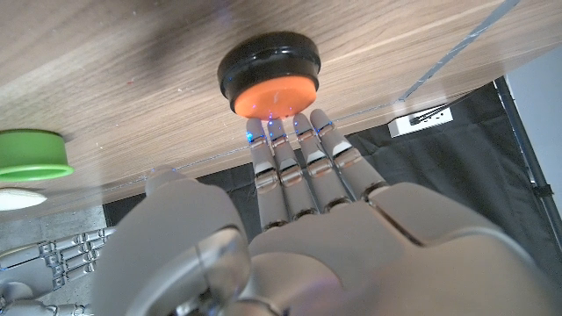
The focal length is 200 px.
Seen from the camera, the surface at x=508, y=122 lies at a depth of 0.580m.
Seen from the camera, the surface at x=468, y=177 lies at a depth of 0.599m.
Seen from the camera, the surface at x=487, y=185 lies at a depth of 0.589m.
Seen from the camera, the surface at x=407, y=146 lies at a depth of 0.633m.
